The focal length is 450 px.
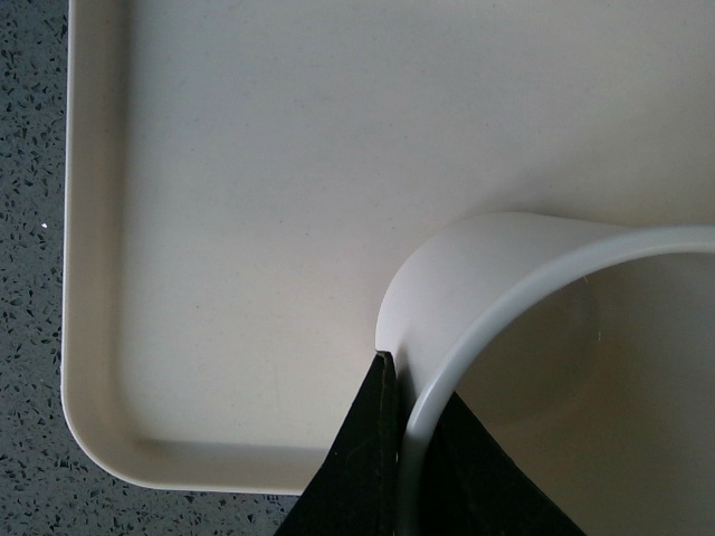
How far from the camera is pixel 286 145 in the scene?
0.153 metres

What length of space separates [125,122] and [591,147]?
163 mm

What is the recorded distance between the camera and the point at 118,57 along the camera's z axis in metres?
0.142

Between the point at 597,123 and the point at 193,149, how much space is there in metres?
0.144

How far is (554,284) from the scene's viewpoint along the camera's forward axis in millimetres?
65

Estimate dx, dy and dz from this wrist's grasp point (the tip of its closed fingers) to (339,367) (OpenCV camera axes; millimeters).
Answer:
(-15, 13, 61)

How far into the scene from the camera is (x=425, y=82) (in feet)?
0.507

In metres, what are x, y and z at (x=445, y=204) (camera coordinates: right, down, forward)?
(0.032, -0.025, 0.159)

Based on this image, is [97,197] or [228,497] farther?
[228,497]

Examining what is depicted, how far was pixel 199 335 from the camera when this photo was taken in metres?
0.157

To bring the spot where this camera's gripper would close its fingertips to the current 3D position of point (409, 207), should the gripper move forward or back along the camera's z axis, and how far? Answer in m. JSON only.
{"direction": "forward", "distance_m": 0.057}

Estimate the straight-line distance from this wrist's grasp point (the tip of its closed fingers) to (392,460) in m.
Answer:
0.035

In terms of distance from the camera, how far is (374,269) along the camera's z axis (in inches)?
6.30

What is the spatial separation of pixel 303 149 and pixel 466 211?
2.43 inches

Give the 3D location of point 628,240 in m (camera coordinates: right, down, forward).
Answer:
(0.040, -0.005, 0.065)

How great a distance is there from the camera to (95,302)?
0.148 m

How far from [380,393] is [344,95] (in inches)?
4.30

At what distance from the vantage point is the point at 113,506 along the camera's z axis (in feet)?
0.533

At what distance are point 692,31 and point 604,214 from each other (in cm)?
7.2

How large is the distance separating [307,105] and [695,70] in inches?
5.59

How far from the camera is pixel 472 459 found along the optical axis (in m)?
0.067

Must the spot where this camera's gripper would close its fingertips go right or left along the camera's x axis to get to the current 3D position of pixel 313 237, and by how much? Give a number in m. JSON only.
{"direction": "left", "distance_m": 0.024}

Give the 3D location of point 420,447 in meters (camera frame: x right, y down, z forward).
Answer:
(0.010, 0.028, 0.072)
